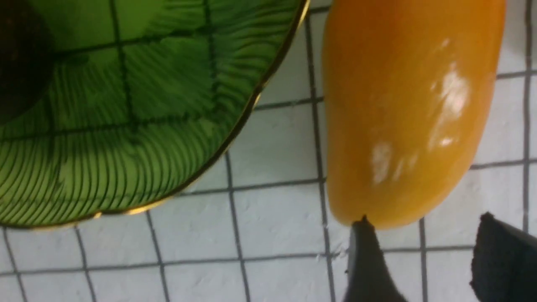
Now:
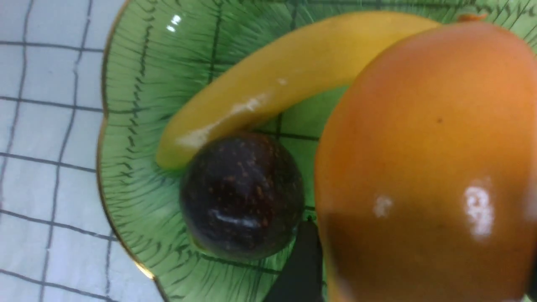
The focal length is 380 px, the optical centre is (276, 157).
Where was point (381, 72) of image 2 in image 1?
out of view
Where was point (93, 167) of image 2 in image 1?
out of view
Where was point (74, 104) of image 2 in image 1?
out of view
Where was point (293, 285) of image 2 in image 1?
on the gripper
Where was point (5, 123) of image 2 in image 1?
out of view
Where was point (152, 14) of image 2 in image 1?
out of view
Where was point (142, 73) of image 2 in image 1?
out of view
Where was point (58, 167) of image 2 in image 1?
out of view
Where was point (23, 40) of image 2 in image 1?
out of view
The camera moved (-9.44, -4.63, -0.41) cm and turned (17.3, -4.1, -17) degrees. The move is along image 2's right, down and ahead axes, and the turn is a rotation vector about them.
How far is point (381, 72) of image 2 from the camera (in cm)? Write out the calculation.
Same point in image 1: out of view, so can't triangulate
Estimated depth ≈ 10.0 cm
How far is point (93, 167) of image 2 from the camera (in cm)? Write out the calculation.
Same point in image 1: out of view, so can't triangulate
Estimated depth ≈ 26.6 cm
